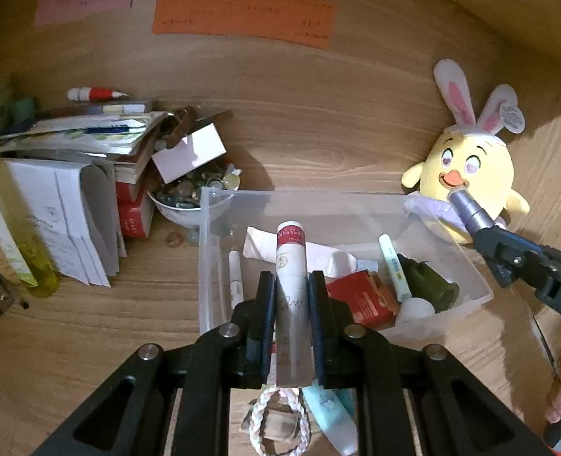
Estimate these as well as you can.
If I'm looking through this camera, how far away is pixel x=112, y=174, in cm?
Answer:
Around 20.3 cm
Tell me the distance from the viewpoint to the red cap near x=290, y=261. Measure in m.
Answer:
Around 0.126 m
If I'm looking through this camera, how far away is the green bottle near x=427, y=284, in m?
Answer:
Around 0.236 m
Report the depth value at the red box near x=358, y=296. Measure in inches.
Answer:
Around 9.2 in
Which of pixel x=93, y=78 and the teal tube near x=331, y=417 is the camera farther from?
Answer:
Pixel x=93, y=78
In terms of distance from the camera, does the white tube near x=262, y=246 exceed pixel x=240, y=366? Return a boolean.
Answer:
True
